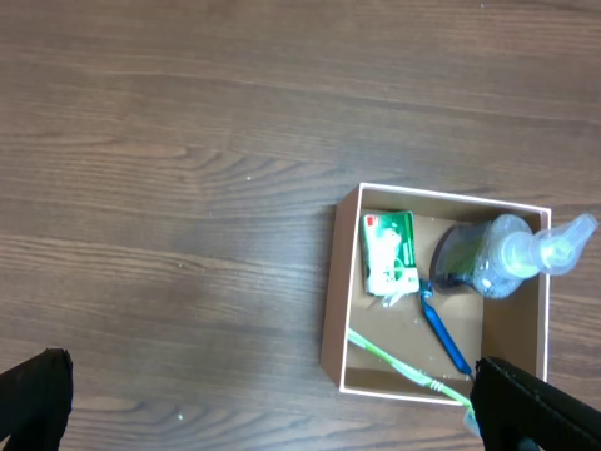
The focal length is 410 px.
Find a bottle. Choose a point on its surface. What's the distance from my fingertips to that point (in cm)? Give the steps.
Where the fingertips would meet: at (273, 371), depth: about 9.5 cm
Bottle: at (491, 254), depth: about 36.3 cm
Ahead = object depth - fingertip depth = 36.3 - 9.5 = 26.8 cm
Right of the fingertips: about 19.3 cm
Down from the fingertips: about -0.9 cm
Straight-line distance = sqrt(ahead^2 + right^2 + down^2) = sqrt(26.8^2 + 19.3^2 + (-0.9)^2) = 33.0 cm
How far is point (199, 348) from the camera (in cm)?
44.1
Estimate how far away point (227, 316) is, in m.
0.447
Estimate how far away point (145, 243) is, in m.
0.452
